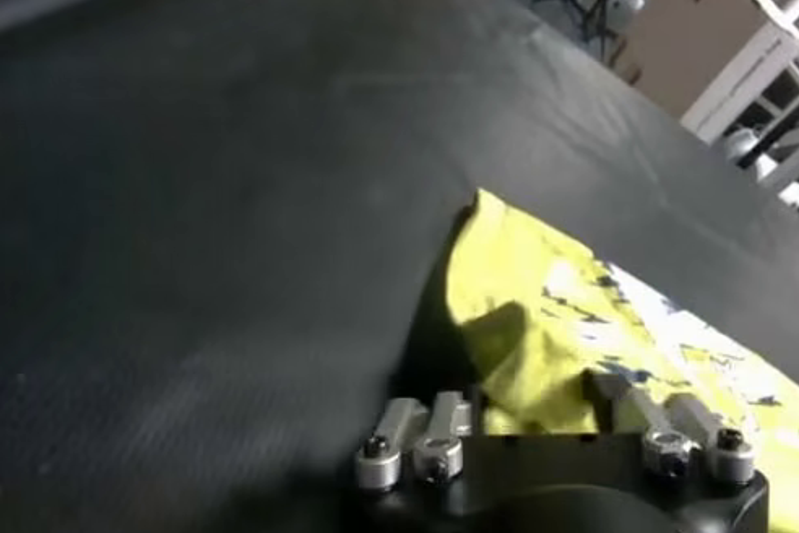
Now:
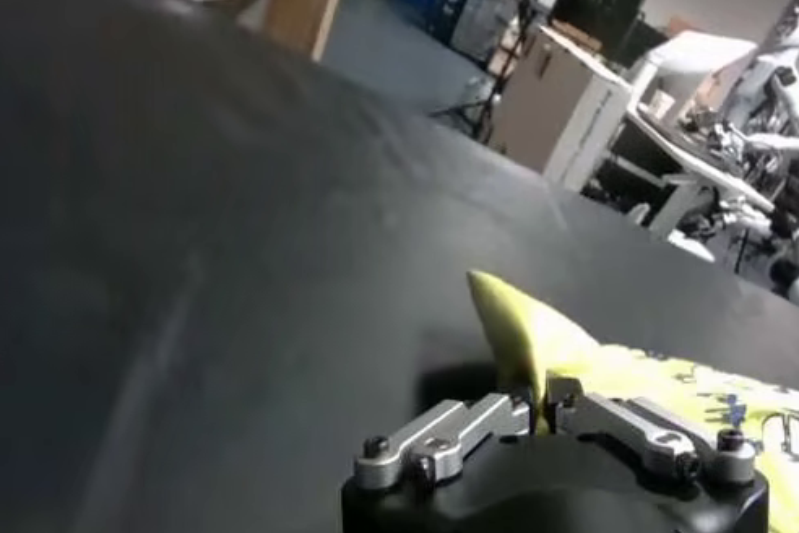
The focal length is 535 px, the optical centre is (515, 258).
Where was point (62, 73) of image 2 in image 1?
[440, 102]
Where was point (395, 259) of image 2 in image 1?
[686, 298]
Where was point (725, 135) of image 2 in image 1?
out of view
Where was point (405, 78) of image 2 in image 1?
out of view
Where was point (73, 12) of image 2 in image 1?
[410, 10]
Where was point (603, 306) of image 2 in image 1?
out of view
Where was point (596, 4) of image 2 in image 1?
out of view
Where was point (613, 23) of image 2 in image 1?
out of view
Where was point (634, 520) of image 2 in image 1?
on the gripper
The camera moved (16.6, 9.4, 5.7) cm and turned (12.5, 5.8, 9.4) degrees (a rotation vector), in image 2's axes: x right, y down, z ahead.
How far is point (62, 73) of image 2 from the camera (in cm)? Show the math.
Match in image 1: (440, 102)
Lens distortion: small
Without the rotation = (440, 102) rotated by (-12.5, -5.8, -9.4) degrees = (373, 239)
Disparity in x = 373 - 62 = 311 px
Pixels from centre = 373 - 515 = -142 px
Depth = (focal length · move right - pixels from centre · move ahead) / disparity = (535 · 16.6 - (-142) · 5.7) / 311 = (8881 - (-809.4)) / 311 = 9690.4 / 311 = 31.2 cm
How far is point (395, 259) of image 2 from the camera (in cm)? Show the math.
Match in image 1: (686, 298)
Lens distortion: small
Without the rotation = (686, 298) rotated by (-12.5, -5.8, -9.4) degrees = (647, 391)
Disparity in x = 647 - 395 = 252 px
Pixels from centre = 647 - 515 = 132 px
Depth = (focal length · move right - pixels from centre · move ahead) / disparity = (535 · 16.6 - 132 · 5.7) / 252 = (8881 - 752.4) / 252 = 8128.6 / 252 = 32.3 cm
